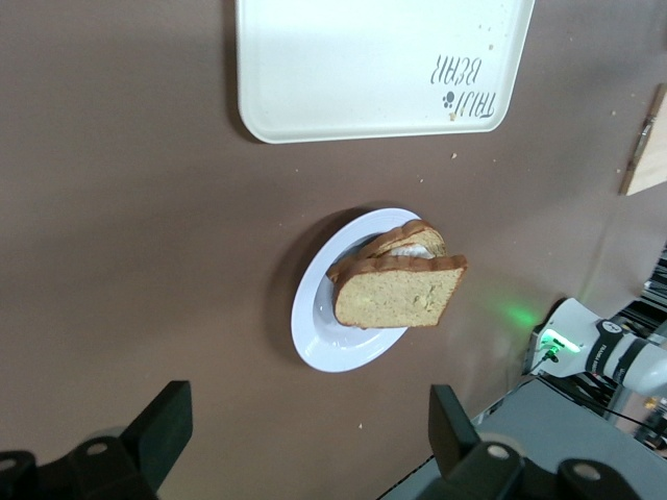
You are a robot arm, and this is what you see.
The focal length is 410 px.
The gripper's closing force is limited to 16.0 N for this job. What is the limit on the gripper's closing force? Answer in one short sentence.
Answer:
The gripper's closing force is limited to 16.0 N.
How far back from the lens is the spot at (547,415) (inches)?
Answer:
Approx. 41.0 inches
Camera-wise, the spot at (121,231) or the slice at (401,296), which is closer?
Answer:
The spot at (121,231)
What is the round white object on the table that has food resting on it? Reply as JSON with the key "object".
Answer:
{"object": "plate"}
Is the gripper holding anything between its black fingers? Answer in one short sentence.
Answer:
No, there is nothing between the gripper's fingers.
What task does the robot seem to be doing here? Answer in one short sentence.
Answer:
It seems to be handling slices of bread on a table.
